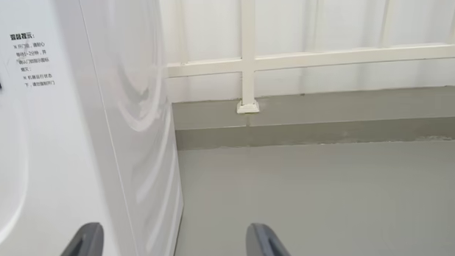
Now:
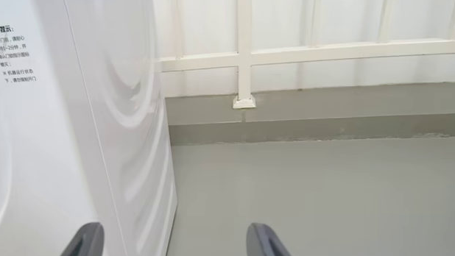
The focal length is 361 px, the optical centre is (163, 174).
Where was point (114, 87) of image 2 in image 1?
[126, 91]
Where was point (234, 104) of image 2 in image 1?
[238, 108]
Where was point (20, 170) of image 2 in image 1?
[37, 171]
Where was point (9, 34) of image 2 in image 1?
[30, 41]
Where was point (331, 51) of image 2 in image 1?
[334, 56]
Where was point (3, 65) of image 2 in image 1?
[23, 70]
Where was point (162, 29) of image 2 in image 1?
[167, 36]
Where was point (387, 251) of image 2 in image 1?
[392, 252]
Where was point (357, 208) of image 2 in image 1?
[361, 210]
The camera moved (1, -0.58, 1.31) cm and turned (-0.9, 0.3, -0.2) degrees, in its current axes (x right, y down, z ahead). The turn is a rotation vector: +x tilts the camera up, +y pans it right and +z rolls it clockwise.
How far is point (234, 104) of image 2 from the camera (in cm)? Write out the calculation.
Same point in image 1: (238, 108)
Lens distortion: small
Corrected for the turn = (238, 108) rotated by (0.9, -0.3, 0.2) degrees = (236, 102)
Disparity in x = 236 - 234 = 2 px, too small to triangulate
Depth by eye ~ 110.4 cm
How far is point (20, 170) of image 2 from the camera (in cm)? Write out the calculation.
Same point in image 1: (37, 171)
Lens distortion: small
Corrected for the turn = (37, 171) rotated by (0.9, -0.3, 0.2) degrees = (35, 165)
Disparity in x = 35 - 20 = 15 px
Pixels from centre = 35 - 163 = -128 px
Depth = (focal length * move right - pixels from centre * move ahead) / disparity = (361 * 1 - (-128) * 1.31) / 15 = (361 - (-167.68)) / 15 = 528.68 / 15 = 35.2 cm
